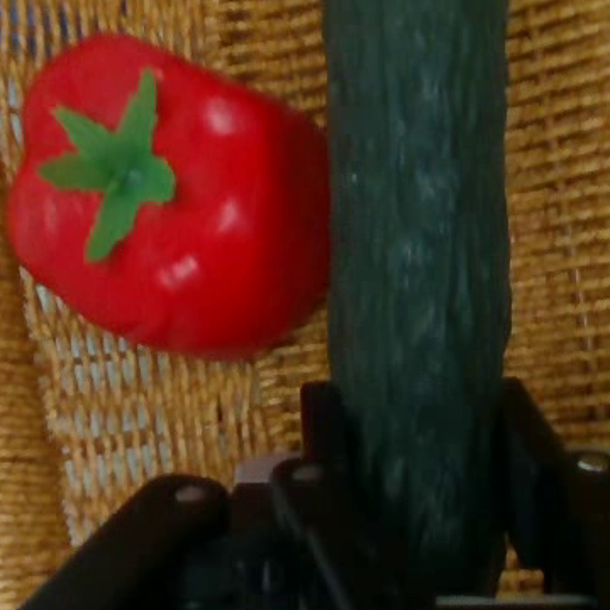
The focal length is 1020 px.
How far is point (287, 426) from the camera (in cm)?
27.6
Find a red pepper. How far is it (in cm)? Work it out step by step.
Position in the image: (168, 204)
Edges: (115, 333), (226, 79)
Apparent span = sqrt((226 - 115)**2 + (333 - 79)**2) = 277 px
Real span ~ 6.3 cm
Depth = focal length * real span / apparent span = 1020 * 6.3 / 277 = 23.2 cm
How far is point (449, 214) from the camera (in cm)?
16.3
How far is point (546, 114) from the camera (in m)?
0.235
